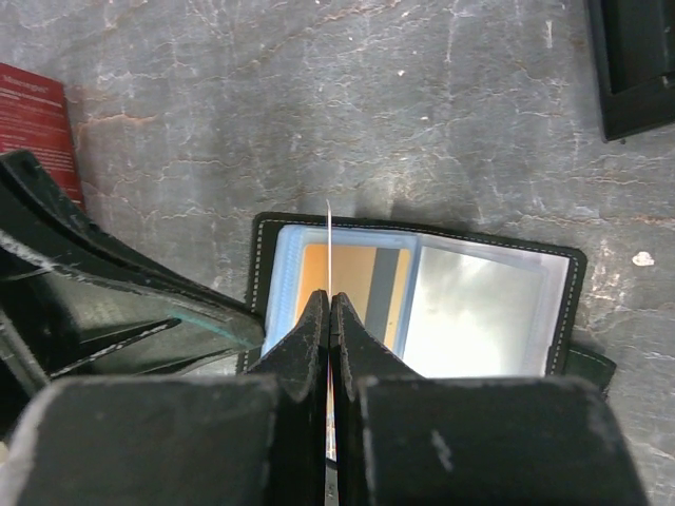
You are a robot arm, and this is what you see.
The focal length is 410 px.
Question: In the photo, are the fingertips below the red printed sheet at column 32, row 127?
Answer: yes

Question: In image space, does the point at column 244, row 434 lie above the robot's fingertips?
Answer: no

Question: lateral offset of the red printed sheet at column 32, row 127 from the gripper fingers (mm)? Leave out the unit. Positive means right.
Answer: -207

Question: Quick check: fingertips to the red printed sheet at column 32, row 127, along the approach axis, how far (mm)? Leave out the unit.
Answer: 170

